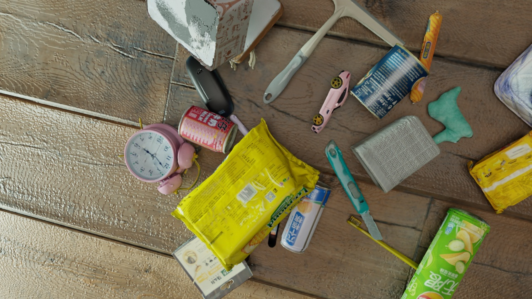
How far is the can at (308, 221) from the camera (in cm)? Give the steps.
Endpoints: (320, 181), (290, 251)
Actual size ≈ 14.2 cm
Size in the image = sqrt((320 - 290)^2 + (251 - 181)^2) = 76 px
Focal length ≈ 380 px
Depth = focal length * actual size / size in the image = 380 * 14.2 / 76 = 71.0 cm
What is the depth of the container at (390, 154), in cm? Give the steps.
Endpoints: (366, 171), (427, 130)
Actual size ≈ 12.8 cm
Size in the image = sqrt((427 - 366)^2 + (171 - 130)^2) = 73 px
Depth = focal length * actual size / size in the image = 380 * 12.8 / 73 = 66.6 cm
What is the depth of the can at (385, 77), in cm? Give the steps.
Endpoints: (364, 106), (416, 56)
Actual size ≈ 12.3 cm
Size in the image = sqrt((416 - 364)^2 + (106 - 56)^2) = 72 px
Depth = focal length * actual size / size in the image = 380 * 12.3 / 72 = 64.9 cm
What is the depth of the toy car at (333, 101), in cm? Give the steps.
Endpoints: (348, 71), (318, 133)
Actual size ≈ 12.3 cm
Size in the image = sqrt((348 - 318)^2 + (133 - 71)^2) = 69 px
Depth = focal length * actual size / size in the image = 380 * 12.3 / 69 = 67.7 cm
